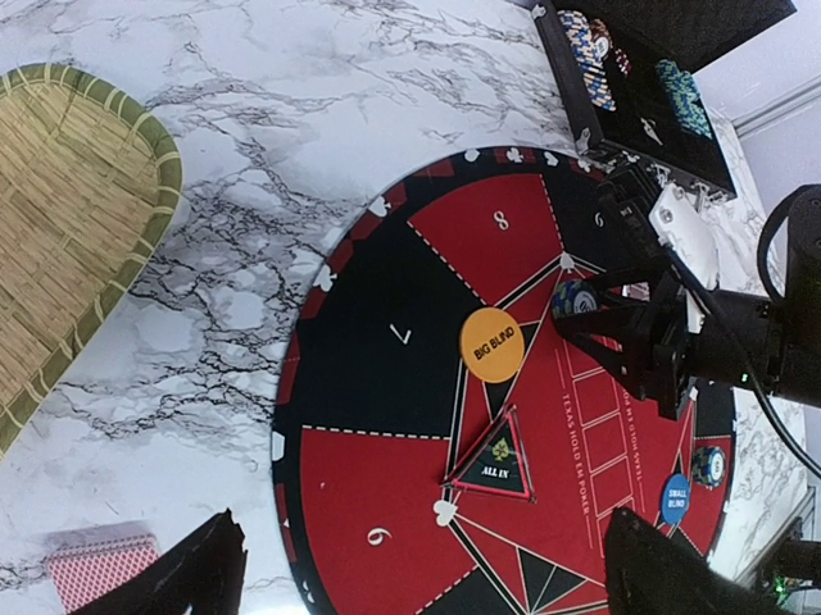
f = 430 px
Q1. Were the wrist camera rolled upside down about its lens axis, would the orange disc at pixel (x=491, y=340) show up to the left or right of the blue disc at pixel (x=676, y=490)?
A) left
B) right
A1. B

Q2. With the camera turning rightward, would whatever is at the centre of the current view leave the shot earlier or later than the blue disc at pixel (x=676, y=490)?
A) earlier
B) later
A2. A

Q3. After turning this image 90 degrees to the left, is the woven bamboo tray at pixel (x=90, y=165) in the top or bottom half?
A) bottom
B) top
A3. A

Q4. Seen through the front of a slide of this image, which side holds the woven bamboo tray at pixel (x=90, y=165), left or right?
A) left
B) right
A4. A

Q5. Rotate this image 180 degrees: would the orange disc at pixel (x=491, y=340) then appear lower than the blue disc at pixel (x=676, y=490)?
A) no
B) yes
A5. B

